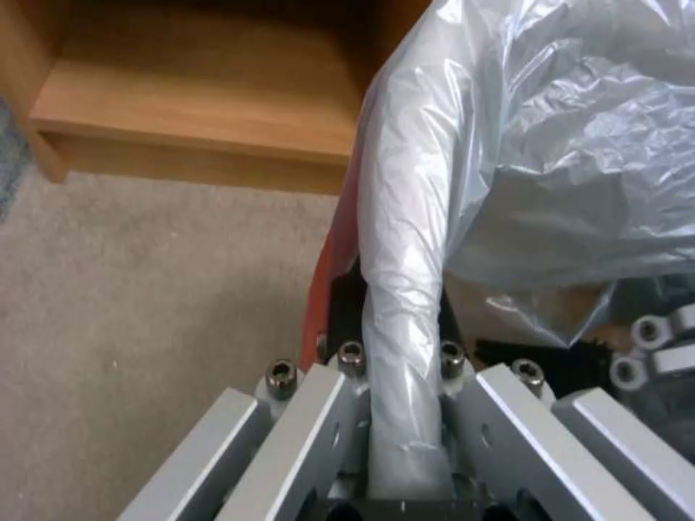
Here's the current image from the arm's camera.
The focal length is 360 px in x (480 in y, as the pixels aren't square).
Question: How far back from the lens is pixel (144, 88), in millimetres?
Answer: ~401 mm

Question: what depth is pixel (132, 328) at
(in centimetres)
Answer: ~35.8 cm

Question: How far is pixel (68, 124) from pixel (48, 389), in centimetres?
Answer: ~20.2 cm

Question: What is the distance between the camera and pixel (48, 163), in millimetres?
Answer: ~390 mm

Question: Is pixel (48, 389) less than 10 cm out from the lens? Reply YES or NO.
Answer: NO

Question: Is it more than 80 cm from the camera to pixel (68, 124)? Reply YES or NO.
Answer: NO

